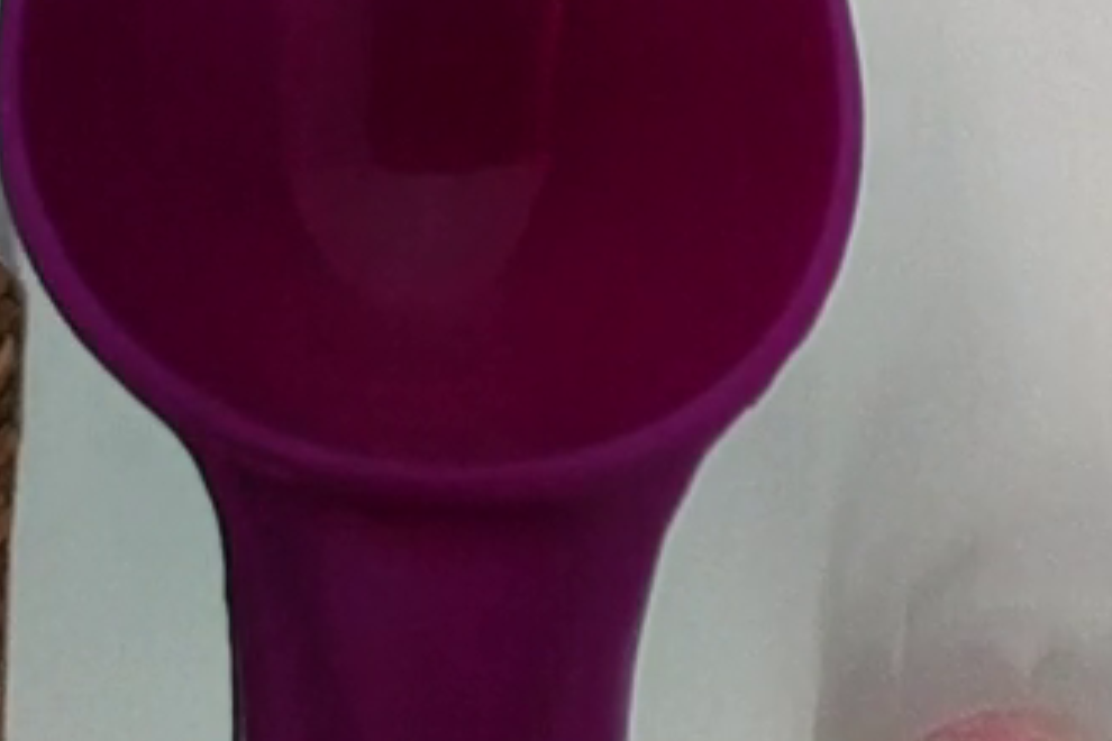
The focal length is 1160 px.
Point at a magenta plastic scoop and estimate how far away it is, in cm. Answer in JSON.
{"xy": [581, 1], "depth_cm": 10.6}
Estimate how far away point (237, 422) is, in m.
0.061
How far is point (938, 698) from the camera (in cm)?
20.0
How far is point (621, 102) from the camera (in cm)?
9.9
